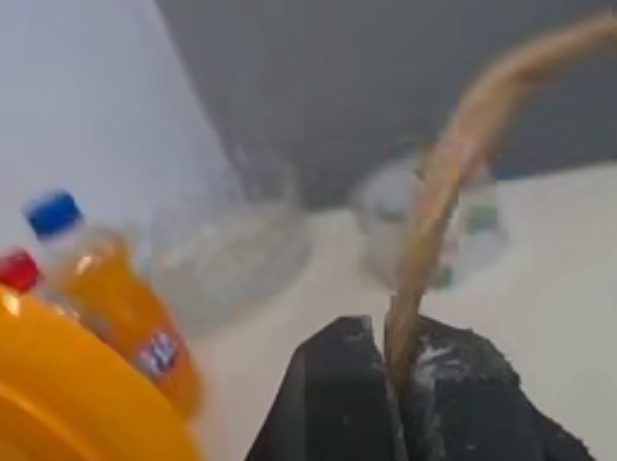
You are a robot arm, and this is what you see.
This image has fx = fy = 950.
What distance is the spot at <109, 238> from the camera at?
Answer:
52.7 cm
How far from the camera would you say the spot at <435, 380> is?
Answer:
7.7 cm
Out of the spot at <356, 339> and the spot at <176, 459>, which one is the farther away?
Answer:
the spot at <176, 459>
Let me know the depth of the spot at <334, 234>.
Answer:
71.1 cm
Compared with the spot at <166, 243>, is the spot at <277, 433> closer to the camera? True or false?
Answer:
true
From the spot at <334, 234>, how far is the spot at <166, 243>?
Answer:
13.0 cm
